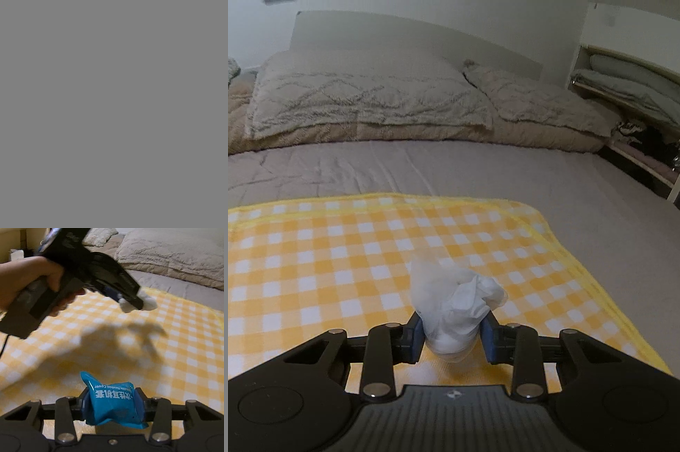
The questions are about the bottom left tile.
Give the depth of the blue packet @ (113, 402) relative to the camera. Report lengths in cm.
The camera is 10.8 cm from the blue packet @ (113, 402).
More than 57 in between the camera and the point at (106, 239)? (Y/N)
N
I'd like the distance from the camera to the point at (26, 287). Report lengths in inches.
Depth: 6.0 in.
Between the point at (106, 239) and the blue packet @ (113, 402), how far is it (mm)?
Best guess: 1015 mm.
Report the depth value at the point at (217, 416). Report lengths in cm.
Around 6.2 cm.
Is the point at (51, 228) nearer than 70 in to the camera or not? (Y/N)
Y
